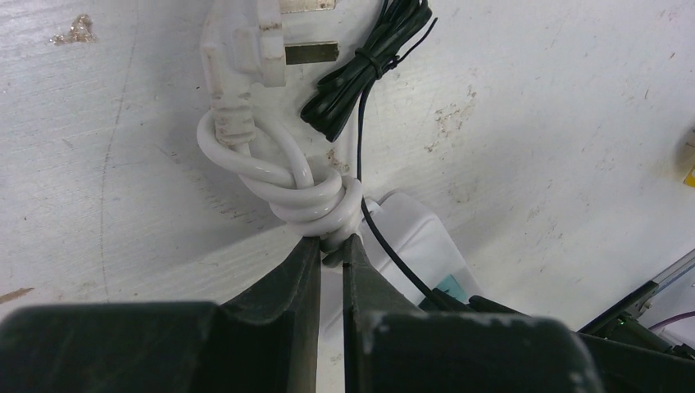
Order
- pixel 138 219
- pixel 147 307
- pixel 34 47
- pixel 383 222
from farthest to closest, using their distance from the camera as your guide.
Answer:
pixel 383 222 > pixel 138 219 > pixel 34 47 > pixel 147 307

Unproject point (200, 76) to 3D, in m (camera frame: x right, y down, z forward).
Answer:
(-0.048, -0.041, 0.117)

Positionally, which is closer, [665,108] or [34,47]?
[34,47]

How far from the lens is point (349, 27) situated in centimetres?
13.3

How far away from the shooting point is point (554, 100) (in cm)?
21.2

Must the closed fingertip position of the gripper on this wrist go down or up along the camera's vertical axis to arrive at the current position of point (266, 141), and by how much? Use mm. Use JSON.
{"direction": "up", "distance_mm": 40}

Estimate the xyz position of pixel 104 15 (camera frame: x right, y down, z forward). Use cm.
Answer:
(-6.8, -5.2, 9.9)

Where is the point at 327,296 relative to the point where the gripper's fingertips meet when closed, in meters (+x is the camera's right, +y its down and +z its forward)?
(-0.003, 0.026, 0.009)

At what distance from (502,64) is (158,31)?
155mm

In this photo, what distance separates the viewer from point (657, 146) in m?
0.31

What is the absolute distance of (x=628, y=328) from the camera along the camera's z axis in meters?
0.46

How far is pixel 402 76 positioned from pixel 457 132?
0.164 feet

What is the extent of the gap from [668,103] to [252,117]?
336mm

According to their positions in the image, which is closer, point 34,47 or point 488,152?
point 34,47

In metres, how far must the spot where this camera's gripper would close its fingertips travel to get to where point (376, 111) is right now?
0.06

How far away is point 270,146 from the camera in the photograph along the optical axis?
139 millimetres

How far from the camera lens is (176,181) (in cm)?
13.0

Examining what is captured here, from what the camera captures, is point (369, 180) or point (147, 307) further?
point (369, 180)

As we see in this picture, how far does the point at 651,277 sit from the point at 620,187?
0.30 m

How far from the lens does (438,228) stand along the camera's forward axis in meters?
0.17

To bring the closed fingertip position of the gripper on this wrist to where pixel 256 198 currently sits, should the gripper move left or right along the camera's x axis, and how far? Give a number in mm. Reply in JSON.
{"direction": "left", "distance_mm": 32}

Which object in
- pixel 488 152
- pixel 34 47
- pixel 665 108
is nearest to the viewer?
pixel 34 47

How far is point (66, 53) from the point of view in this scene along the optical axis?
0.324ft

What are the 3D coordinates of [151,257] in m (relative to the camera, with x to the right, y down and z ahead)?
(-0.076, 0.022, 0.138)

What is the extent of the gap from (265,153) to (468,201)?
13.3cm

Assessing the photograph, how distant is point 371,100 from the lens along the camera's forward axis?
15.2 centimetres
